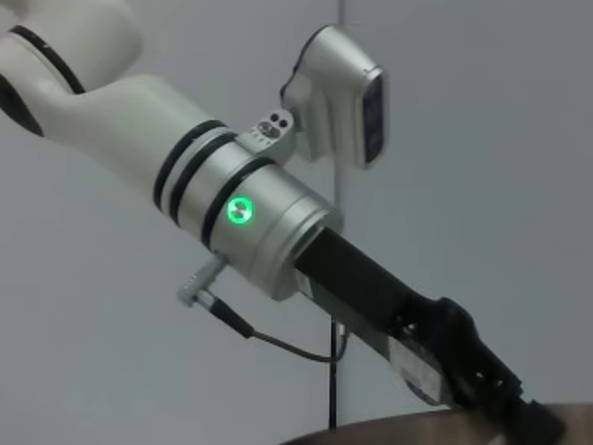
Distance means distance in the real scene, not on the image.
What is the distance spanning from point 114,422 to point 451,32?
46.4 cm

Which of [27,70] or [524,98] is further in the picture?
[524,98]

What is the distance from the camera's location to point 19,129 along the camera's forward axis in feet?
2.89

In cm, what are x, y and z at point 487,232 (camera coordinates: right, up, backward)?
(16.4, -0.9, -88.4)

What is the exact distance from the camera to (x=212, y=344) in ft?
3.22

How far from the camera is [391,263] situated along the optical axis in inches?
39.15

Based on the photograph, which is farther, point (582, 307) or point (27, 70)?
point (582, 307)

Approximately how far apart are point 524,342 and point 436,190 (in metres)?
0.17

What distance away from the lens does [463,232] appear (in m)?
0.91

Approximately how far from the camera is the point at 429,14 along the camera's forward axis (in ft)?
3.12

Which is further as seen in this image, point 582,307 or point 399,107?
point 399,107

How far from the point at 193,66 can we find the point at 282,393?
334mm

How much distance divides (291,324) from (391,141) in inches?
8.18

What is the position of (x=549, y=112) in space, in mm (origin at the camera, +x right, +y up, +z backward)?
(201, 87, -829)

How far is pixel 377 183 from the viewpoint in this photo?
101.1cm

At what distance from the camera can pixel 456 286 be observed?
3.005 feet

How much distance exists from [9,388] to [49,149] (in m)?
0.21

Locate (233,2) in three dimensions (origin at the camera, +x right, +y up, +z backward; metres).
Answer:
(-0.061, 0.211, -0.998)

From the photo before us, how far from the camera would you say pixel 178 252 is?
96.2 centimetres

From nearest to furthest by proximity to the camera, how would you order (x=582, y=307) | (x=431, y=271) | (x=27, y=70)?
(x=27, y=70)
(x=582, y=307)
(x=431, y=271)

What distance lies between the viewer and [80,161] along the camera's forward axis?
910mm

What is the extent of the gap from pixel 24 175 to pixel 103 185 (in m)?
0.07

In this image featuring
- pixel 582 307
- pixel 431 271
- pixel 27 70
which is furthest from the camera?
pixel 431 271
